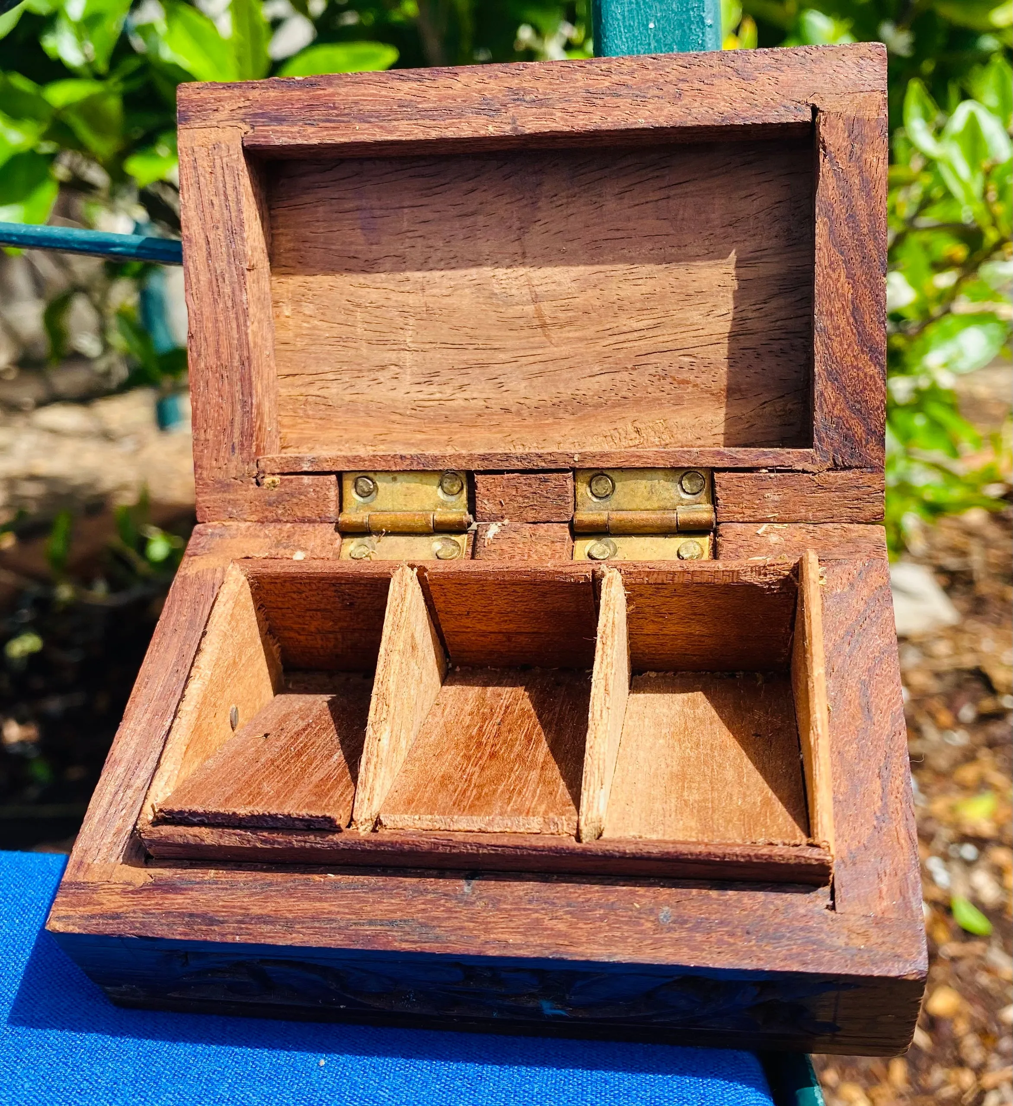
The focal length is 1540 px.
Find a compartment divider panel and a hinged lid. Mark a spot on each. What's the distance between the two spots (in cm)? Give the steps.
Compartment divider panel: at (812, 700), depth ≈ 27.9 cm
Hinged lid: at (533, 271), depth ≈ 32.7 cm
Gap in the image plane ≈ 10.0 cm
Depth gap = 32.7 − 27.9 = 4.8 cm
Straight-line distance = √(gap in the image plane² + depth gap²) = √(10.0² + 4.8²) = 11.1 cm
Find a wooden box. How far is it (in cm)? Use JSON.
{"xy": [528, 564], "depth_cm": 31.1}
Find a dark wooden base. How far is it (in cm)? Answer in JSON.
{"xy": [525, 919], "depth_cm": 26.6}
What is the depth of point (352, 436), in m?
0.34
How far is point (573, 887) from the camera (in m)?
0.27
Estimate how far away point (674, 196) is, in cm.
32.1
